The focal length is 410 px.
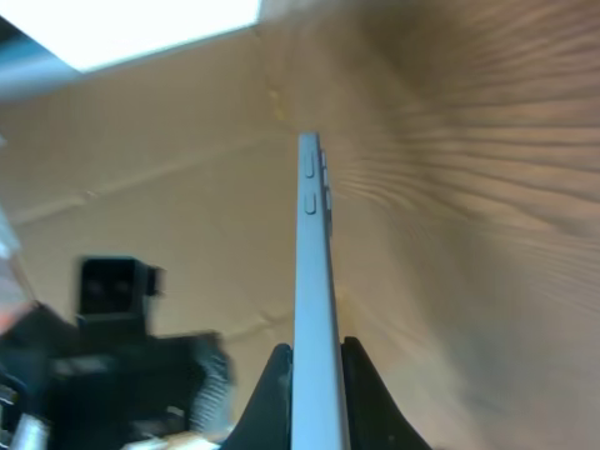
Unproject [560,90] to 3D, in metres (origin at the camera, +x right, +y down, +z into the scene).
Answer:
(0.116, -0.060, 0.178)

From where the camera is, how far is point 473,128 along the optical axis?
247 mm

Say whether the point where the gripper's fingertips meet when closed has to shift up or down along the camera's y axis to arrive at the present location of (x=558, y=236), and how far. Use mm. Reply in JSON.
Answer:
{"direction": "up", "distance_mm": 28}

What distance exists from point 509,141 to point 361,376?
193 millimetres

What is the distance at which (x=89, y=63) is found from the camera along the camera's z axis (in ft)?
2.412

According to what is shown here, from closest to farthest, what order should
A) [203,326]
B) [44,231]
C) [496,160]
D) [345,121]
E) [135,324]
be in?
[496,160], [135,324], [345,121], [44,231], [203,326]

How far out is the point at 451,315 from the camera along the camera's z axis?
1.244 ft

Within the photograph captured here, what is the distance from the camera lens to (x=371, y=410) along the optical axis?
6.7 centimetres

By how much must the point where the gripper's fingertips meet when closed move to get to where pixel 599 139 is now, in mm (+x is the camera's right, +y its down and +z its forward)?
(126, -71, 74)

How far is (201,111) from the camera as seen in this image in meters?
0.809

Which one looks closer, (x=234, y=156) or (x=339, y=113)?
(x=339, y=113)

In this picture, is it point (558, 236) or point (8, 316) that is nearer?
point (558, 236)

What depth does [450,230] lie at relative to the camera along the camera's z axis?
1.057ft

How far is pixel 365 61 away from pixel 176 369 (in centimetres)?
29.5

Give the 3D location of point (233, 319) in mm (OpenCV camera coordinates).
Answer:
(-145, 205, 886)

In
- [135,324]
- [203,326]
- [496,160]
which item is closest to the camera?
[496,160]

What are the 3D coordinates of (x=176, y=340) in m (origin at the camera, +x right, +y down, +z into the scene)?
(-0.085, 0.080, 0.282)

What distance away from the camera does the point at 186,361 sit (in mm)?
280

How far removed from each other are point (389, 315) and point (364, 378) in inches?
20.96

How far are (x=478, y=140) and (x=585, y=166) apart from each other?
75 millimetres

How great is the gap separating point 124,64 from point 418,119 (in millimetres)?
661

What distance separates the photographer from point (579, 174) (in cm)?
18.5

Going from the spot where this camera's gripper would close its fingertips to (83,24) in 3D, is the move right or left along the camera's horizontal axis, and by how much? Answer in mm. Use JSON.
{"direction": "left", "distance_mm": 326}

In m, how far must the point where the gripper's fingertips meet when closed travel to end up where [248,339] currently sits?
0.841

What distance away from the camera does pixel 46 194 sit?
770 mm

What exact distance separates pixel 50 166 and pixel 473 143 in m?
0.776
